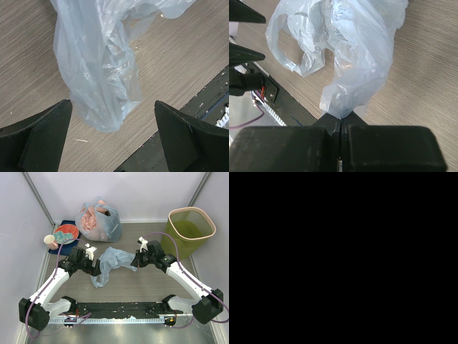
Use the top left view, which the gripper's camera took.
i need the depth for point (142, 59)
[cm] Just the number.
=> 29.0
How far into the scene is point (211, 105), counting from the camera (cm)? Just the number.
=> 36.3
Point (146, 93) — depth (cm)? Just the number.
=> 30.5
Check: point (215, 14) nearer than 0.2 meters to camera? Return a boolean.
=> false
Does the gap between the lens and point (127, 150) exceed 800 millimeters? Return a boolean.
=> false
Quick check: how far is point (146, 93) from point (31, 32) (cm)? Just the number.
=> 22.7
